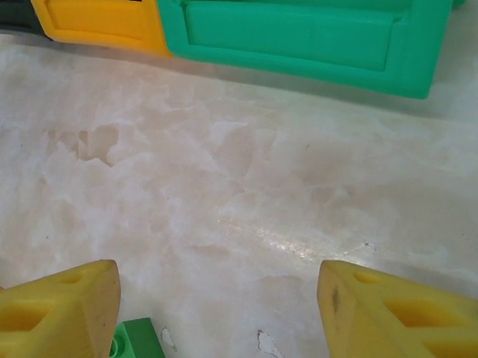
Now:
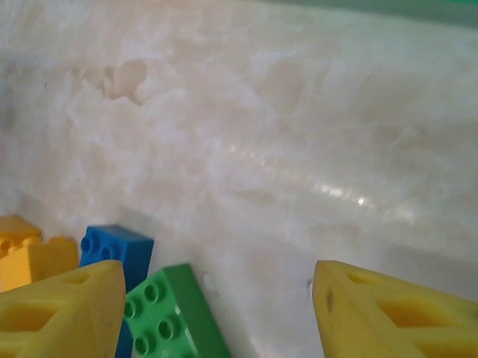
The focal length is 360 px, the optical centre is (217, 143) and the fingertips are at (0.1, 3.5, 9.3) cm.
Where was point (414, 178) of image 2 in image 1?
[345, 233]
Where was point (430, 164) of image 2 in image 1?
[357, 220]
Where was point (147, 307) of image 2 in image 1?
out of view
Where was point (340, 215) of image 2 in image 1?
[285, 267]
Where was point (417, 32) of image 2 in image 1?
[342, 110]
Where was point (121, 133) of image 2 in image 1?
[92, 192]
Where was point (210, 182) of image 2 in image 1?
[172, 238]
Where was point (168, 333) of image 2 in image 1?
out of view
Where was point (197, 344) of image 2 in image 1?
out of view
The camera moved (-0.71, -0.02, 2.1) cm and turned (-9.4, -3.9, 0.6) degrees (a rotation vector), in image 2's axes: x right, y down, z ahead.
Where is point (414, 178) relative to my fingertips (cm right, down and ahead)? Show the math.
In image 1: (345, 233)
Lens distortion: small
With the camera's turn undone = (345, 233) rotated by (9.4, 3.9, -0.6) degrees = (370, 172)
Parallax in x = 370 - 414 = -44 px
Pixels from centre = 370 - 217 = 153 px
Depth = (focal length * move right - pixels from centre * move ahead) / parallax = (360 * (-0.71) - 153 * 2.1) / (-44) = (-255.6 - 321.3) / (-44) = -576.9 / (-44) = 13.1 cm
Right of the camera = (x - centre x) * depth / focal length = (414 - 217) * 13.1 / 360 = 7.2 cm
Down from the camera = (y - centre y) * depth / focal length = (178 - 143) * 13.1 / 360 = 1.3 cm
Offset = (right, down, depth) - fingertips = (7.2, 1.3, 13.1) - (0.1, 3.5, 9.3) = (7.1, -2.2, 3.8) cm
Between the fingers? no
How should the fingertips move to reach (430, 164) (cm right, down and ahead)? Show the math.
In image 1: (357, 220)
Lens distortion: small
With the camera's turn undone = (357, 220) rotated by (9.4, 3.9, -0.6) degrees = (383, 160)
Parallax in x = 383 - 430 = -47 px
Pixels from centre = 383 - 217 = 166 px
Depth = (focal length * move right - pixels from centre * move ahead) / parallax = (360 * (-0.71) - 166 * 2.1) / (-47) = (-255.6 - 348.6) / (-47) = -604.2 / (-47) = 12.9 cm
Right of the camera = (x - centre x) * depth / focal length = (430 - 217) * 12.9 / 360 = 7.6 cm
Down from the camera = (y - centre y) * depth / focal length = (164 - 143) * 12.9 / 360 = 0.8 cm
Offset = (right, down, depth) - fingertips = (7.6, 0.8, 12.9) - (0.1, 3.5, 9.3) = (7.5, -2.7, 3.6) cm
Between the fingers? no
